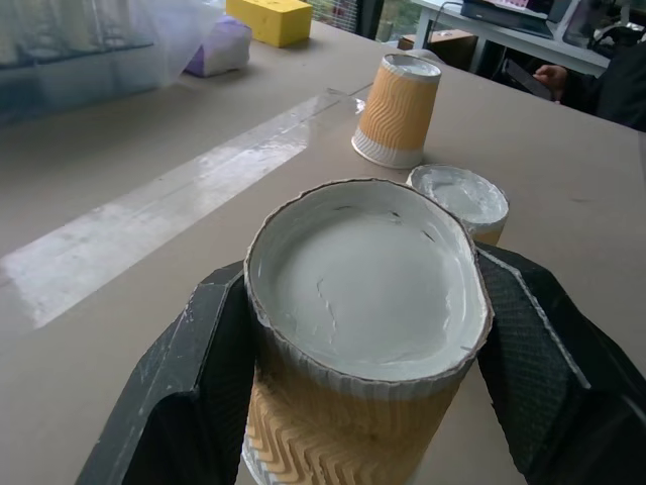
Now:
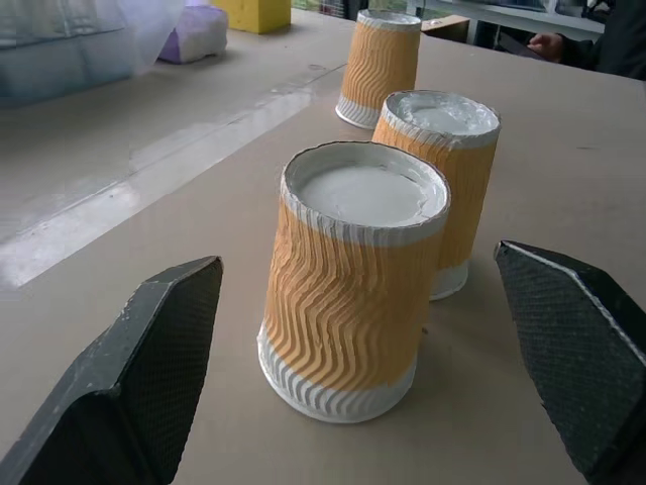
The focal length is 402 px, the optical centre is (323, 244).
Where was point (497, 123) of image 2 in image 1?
[506, 209]
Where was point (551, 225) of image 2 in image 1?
hidden
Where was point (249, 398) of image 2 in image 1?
hidden
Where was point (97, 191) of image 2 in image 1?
[129, 216]
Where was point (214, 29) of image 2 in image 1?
[238, 46]
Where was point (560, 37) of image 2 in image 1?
[565, 71]
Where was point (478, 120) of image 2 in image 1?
[490, 202]
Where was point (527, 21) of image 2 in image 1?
[533, 46]
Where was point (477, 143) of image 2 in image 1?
[489, 230]
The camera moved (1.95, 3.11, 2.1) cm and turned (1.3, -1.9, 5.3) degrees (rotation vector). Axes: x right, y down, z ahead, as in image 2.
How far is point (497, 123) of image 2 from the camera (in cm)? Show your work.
Same point in image 1: (506, 209)
Lens distortion: small
Without the rotation = (506, 209) rotated by (-1.3, 1.9, -5.3) degrees = (518, 200)
Parallax in y = 200 - 123 = 77 px
Pixels from centre = 200 - 244 = -44 px
Depth = (focal length * move down - pixels from centre * move ahead) / parallax = (402 * 3.11 - (-44) * 2.1) / 77 = (1250.22 - (-92.4)) / 77 = 1342.62 / 77 = 17.4 cm
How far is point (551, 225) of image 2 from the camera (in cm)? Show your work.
Same point in image 1: hidden, so can't triangulate
Depth ≈ 25.8 cm
